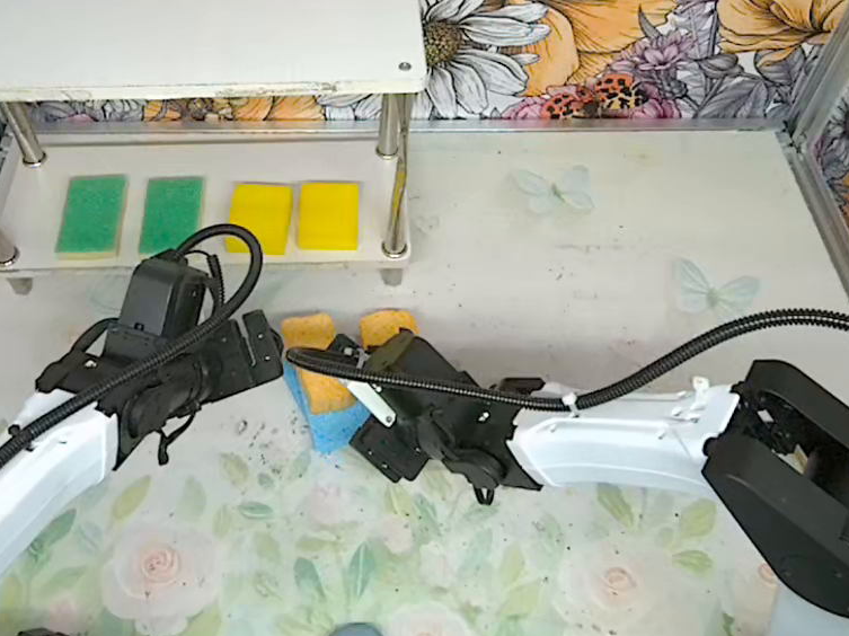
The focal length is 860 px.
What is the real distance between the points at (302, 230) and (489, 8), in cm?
39.0
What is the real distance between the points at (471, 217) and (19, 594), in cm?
67.9
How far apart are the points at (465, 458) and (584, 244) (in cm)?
51.3
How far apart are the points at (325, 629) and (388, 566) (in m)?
0.084
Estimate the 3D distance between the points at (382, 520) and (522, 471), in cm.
27.5
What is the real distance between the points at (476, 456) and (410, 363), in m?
0.091
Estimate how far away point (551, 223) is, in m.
1.135
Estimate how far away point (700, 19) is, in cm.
115.8
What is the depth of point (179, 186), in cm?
106.4
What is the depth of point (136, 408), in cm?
61.6
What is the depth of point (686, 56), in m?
1.202
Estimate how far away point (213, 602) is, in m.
0.828
